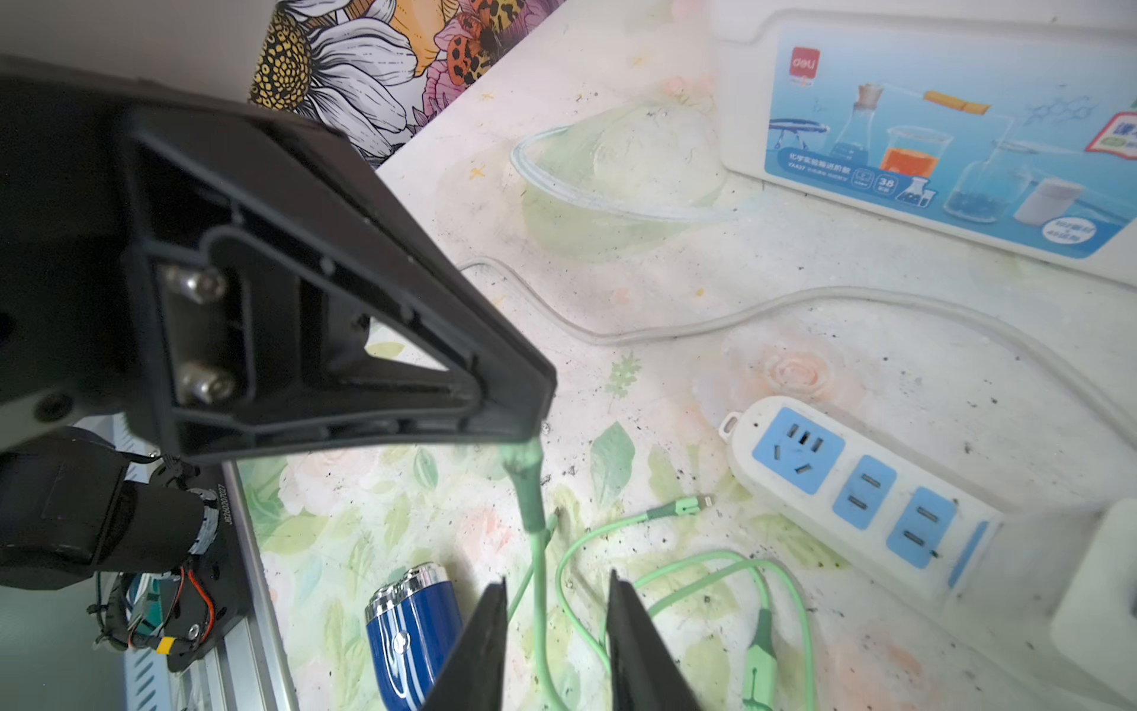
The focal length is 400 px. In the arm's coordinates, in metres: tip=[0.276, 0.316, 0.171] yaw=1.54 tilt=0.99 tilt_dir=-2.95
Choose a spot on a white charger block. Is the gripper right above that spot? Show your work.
White charger block: pixel (1024, 583)
Going straight down, the gripper lands at: (647, 599)
Error right in the picture: about 0.162 m
Error up in the picture: about 0.008 m
Picture right, in the arm's axes = (cos(yaw), sin(yaw)) = (cos(1.54), sin(1.54)) = (0.031, 1.000)
Picture up, in the arm's axes = (-sin(yaw), cos(yaw)) = (-1.000, 0.031)
Move = error right * picture right + error up * picture up = 0.162 * (0.031, 1.000) + 0.008 * (-1.000, 0.031) = (-0.003, 0.162) m
Goal = tip + move = (0.276, 0.316) + (-0.003, 0.162) = (0.273, 0.478) m
Length of the move = sqrt((-0.003)^2 + 0.162^2) = 0.162 m
Lined up (within 0.02 m)? 0.162 >= 0.02, so no
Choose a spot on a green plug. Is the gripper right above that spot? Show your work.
Green plug: pixel (760, 675)
Going straight down, the gripper lands at: (647, 599)
Error right in the picture: about 0.054 m
Error up in the picture: about -0.030 m
Picture right, in the arm's axes = (cos(yaw), sin(yaw)) = (cos(1.54), sin(1.54)) = (0.031, 1.000)
Picture up, in the arm's axes = (-sin(yaw), cos(yaw)) = (-1.000, 0.031)
Move = error right * picture right + error up * picture up = 0.054 * (0.031, 1.000) + (-0.030) * (-1.000, 0.031) = (0.032, 0.053) m
Goal = tip + move = (0.276, 0.316) + (0.032, 0.053) = (0.308, 0.369) m
Length of the move = sqrt(0.032^2 + 0.053^2) = 0.062 m
Lined up (within 0.02 m)? 0.062 >= 0.02, so no
